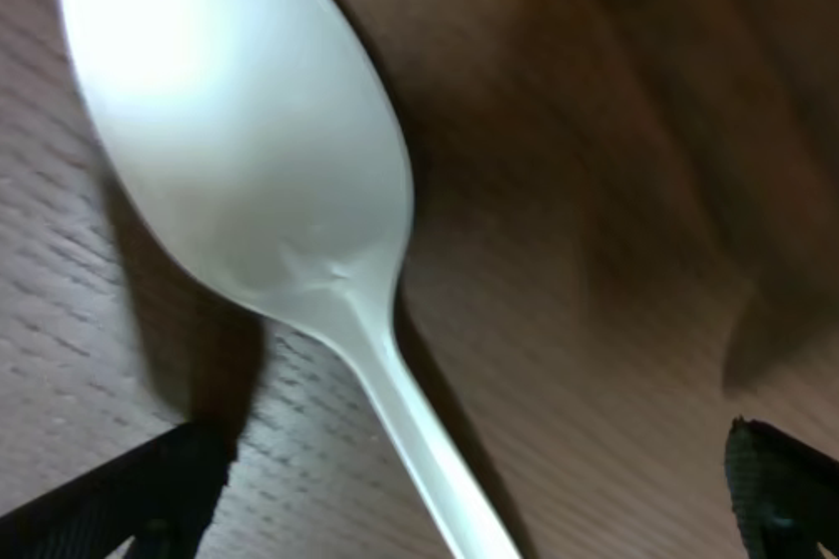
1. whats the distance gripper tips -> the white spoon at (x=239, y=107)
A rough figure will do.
7 cm, roughly.
